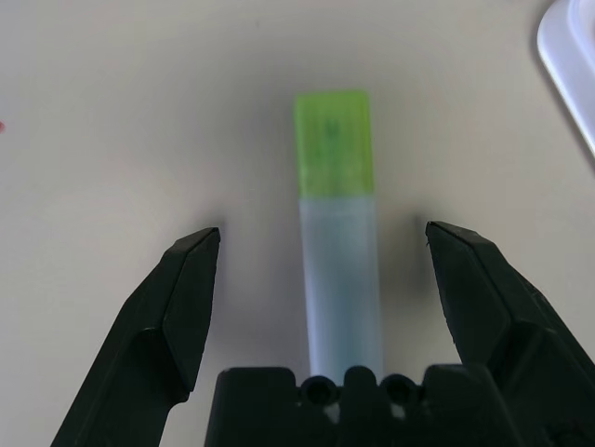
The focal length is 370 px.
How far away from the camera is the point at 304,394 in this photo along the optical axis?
0.198 ft

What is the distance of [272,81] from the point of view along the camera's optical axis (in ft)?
0.456

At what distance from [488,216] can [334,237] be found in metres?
0.059

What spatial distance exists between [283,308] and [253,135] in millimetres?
67

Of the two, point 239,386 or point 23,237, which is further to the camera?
point 23,237

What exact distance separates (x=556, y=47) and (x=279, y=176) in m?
0.109

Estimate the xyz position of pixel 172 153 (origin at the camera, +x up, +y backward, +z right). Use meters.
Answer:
(0.028, -0.141, -0.048)

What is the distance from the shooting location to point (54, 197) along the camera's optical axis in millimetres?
143

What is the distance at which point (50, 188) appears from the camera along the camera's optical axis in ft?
0.470

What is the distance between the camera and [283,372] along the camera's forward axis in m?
0.064

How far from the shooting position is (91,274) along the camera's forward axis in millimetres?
143

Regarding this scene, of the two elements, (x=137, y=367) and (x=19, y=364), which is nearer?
(x=137, y=367)

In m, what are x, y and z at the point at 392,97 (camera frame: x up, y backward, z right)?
(0.048, -0.137, 0.036)

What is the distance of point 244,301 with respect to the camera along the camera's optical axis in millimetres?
141

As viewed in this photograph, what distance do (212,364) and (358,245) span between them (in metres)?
0.073

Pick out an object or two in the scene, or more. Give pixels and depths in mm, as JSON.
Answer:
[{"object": "lime-green cap", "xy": [335, 145], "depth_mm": 127}]

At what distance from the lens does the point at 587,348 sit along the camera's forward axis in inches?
5.32
